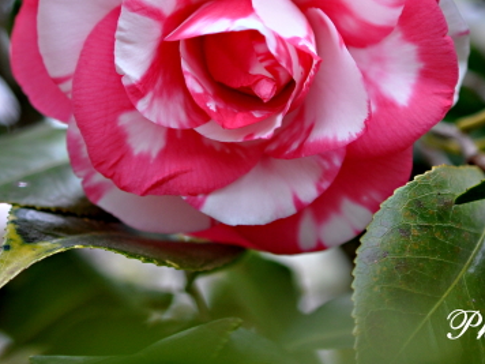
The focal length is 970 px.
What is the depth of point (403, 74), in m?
0.21
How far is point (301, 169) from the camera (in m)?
0.21
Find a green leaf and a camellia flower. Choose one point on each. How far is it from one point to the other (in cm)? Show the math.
Green leaf: pixel (94, 235), depth ≈ 21.5 cm
Camellia flower: pixel (241, 33), depth ≈ 20.5 cm
Gap in the image plane ≈ 5.5 cm
Depth gap = 21.5 − 20.5 = 1.0 cm
Straight-line distance = √(gap in the image plane² + depth gap²) = √(5.5² + 1.0²) = 5.6 cm
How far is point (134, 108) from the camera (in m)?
0.21
